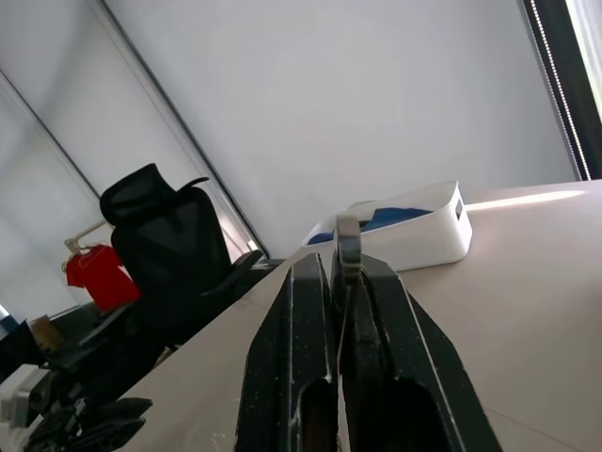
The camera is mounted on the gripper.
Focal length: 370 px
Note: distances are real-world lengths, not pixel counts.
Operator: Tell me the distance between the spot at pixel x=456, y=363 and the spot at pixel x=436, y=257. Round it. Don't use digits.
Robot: forty-seven centimetres
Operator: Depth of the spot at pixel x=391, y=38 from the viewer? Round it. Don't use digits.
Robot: seventy-nine centimetres
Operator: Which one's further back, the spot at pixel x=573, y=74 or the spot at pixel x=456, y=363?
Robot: the spot at pixel x=573, y=74
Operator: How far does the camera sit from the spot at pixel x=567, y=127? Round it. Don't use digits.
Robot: sixty-three centimetres
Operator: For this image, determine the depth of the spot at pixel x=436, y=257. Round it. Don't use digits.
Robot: fifty centimetres
